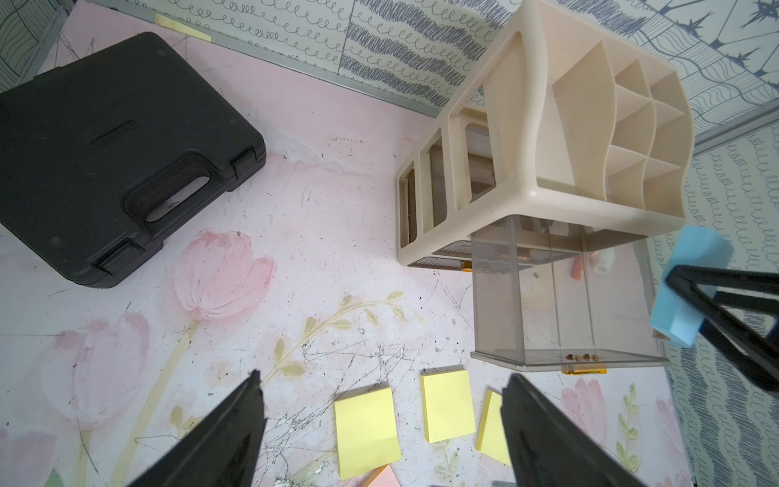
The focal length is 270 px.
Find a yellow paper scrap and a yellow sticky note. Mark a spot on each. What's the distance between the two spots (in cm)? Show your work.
Yellow paper scrap: pixel (160, 19), depth ≈ 41.0 cm
Yellow sticky note: pixel (366, 432), depth ≈ 34.1 cm
Offset in the image plane ≈ 62.0 cm
Depth offset = 41.0 - 34.1 = 6.9 cm
Total distance = √(offset in the image plane² + depth offset²) = √(62.0² + 6.9²) = 62.4 cm
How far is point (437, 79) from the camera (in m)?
0.512
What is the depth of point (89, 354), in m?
0.281
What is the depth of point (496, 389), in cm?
43.1
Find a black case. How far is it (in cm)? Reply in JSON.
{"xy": [115, 127], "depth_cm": 28.7}
